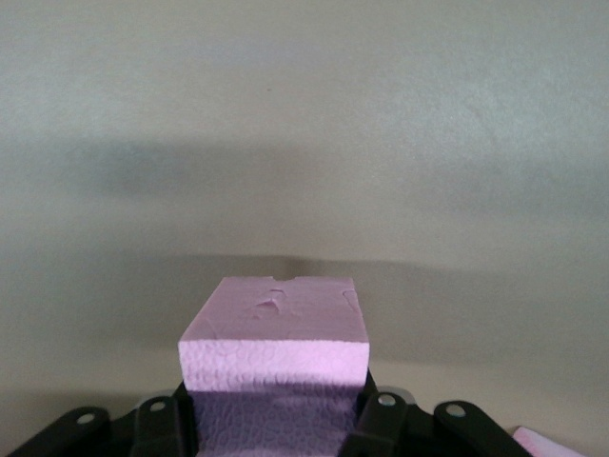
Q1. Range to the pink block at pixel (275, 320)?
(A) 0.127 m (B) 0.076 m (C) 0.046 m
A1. A

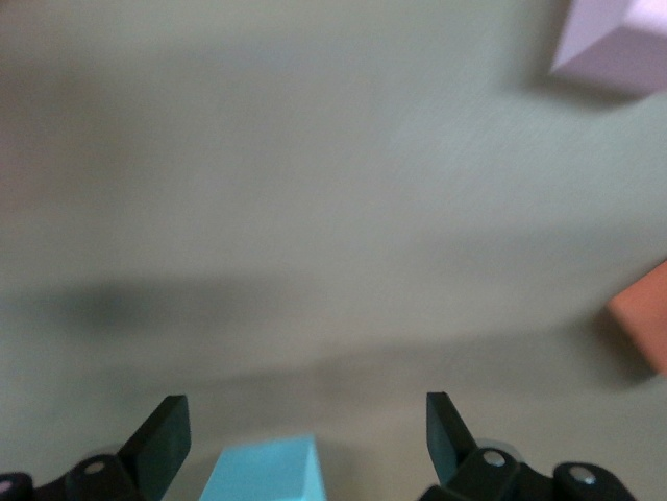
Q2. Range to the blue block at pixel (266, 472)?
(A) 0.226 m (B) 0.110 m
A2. A

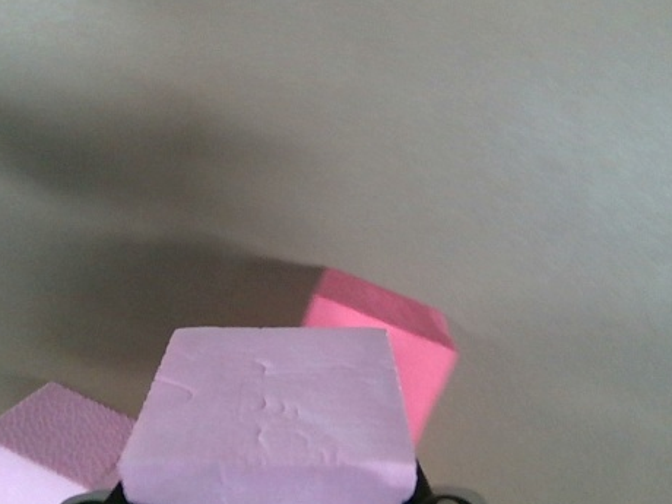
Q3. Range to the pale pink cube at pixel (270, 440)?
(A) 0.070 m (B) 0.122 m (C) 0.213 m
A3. B

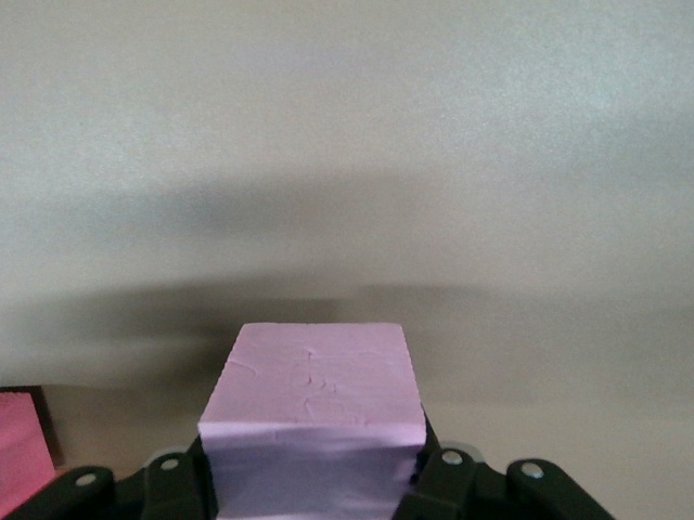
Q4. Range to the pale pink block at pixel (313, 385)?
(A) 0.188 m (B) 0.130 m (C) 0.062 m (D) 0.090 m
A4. B

